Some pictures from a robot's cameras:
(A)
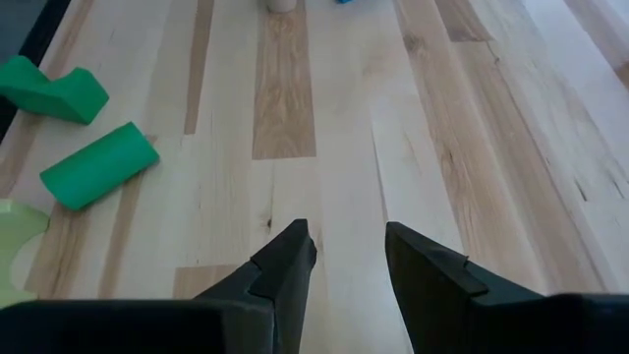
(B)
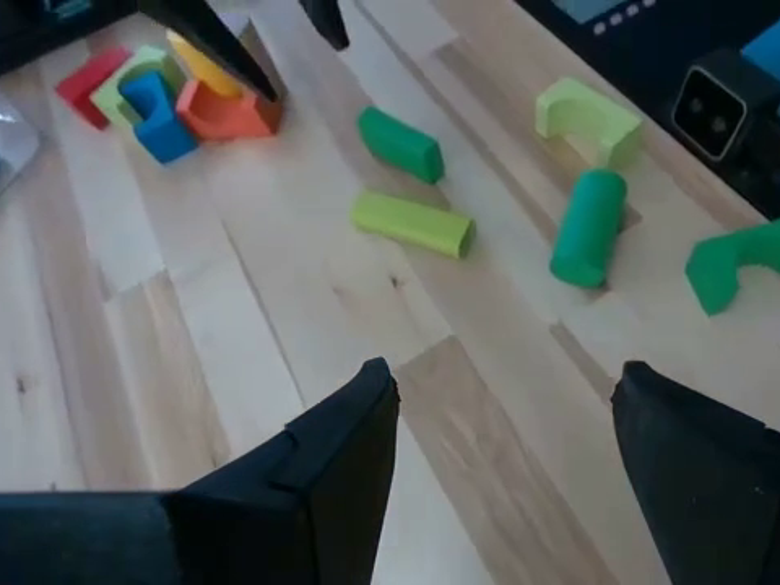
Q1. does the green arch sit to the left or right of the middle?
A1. right

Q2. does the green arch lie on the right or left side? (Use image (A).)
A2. left

